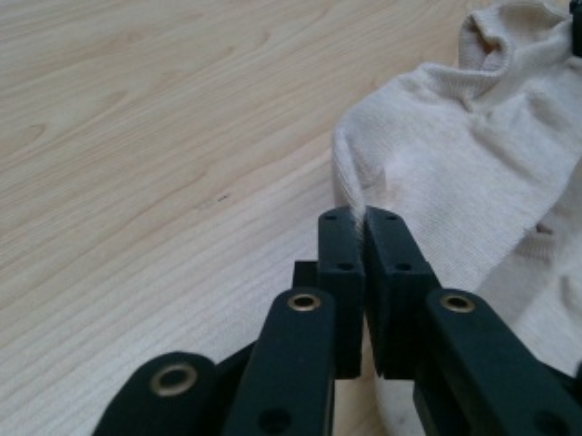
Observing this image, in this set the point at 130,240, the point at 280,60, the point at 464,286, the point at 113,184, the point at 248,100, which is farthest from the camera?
the point at 280,60

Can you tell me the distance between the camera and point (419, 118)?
162mm

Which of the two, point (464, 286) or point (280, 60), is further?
point (280, 60)

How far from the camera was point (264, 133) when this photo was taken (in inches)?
9.29

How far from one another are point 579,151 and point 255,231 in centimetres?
14.6

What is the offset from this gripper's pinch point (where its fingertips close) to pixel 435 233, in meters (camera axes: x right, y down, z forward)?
(0.029, -0.003, 0.013)

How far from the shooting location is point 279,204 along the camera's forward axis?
20.3cm

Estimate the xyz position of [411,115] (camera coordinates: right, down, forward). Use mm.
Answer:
(51, -43, 162)

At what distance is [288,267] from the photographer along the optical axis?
0.180m

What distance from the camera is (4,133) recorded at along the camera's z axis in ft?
0.779

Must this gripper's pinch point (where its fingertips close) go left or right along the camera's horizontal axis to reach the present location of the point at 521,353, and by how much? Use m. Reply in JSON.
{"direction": "right", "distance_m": 0.016}

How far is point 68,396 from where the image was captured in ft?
0.490

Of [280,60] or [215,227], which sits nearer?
[215,227]

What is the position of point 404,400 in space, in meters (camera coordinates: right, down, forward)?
(0.037, 0.059, 0.125)

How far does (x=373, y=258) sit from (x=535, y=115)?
126 millimetres

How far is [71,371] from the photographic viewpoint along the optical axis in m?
0.155

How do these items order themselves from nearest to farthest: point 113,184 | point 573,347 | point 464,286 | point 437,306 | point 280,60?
1. point 437,306
2. point 464,286
3. point 573,347
4. point 113,184
5. point 280,60

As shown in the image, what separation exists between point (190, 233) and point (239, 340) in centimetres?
6.0

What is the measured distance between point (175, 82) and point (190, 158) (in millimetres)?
75

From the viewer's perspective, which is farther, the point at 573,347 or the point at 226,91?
the point at 226,91

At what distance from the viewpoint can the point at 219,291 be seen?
0.174m

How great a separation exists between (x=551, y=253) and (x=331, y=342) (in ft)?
0.507

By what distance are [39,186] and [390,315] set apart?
205 mm

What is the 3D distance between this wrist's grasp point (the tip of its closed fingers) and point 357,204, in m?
0.012

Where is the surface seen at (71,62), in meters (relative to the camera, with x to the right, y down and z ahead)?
(-0.150, -0.107, 0.281)

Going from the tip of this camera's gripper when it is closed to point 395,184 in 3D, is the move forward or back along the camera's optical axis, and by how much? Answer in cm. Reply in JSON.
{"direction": "forward", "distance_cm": 2.6}

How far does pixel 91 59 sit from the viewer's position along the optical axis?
0.934 feet
